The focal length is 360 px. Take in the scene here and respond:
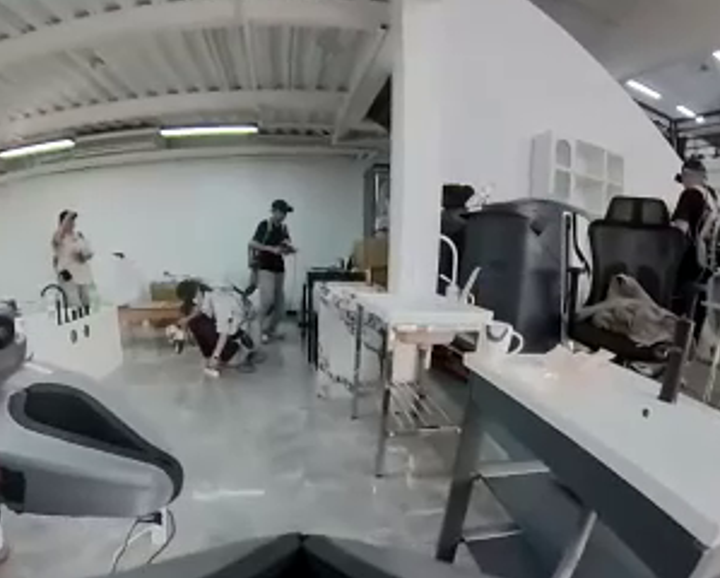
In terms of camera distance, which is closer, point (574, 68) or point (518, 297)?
point (518, 297)

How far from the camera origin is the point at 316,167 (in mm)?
5418

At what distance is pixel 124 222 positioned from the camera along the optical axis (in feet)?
15.887

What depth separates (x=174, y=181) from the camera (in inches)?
196.09

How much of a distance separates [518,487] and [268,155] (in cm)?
534.4

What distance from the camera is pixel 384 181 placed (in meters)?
5.000

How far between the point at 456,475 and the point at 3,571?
64.54 inches

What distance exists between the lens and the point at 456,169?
125.34 inches

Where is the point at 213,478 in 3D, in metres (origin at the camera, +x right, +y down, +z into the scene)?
(-0.685, 0.880, 1.468)

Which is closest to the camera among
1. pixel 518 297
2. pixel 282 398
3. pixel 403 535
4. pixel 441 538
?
pixel 441 538

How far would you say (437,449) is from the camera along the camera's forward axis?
1.898 meters

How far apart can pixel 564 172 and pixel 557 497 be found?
3141mm

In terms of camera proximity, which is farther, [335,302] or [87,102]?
[87,102]

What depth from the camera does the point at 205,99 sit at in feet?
12.644

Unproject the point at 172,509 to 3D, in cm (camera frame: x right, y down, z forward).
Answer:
(-77.2, 90.0, 120.3)

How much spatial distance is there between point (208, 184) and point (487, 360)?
5.203 meters

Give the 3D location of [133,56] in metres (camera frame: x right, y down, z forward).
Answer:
(-1.991, -2.269, 2.827)

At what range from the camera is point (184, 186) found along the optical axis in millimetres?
5017

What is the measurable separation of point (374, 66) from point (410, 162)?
1.476 metres

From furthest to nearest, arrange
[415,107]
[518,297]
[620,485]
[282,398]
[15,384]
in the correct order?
[282,398], [415,107], [518,297], [620,485], [15,384]

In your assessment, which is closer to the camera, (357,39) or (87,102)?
(357,39)

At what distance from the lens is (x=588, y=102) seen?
3355 millimetres

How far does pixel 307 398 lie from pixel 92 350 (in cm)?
186.9
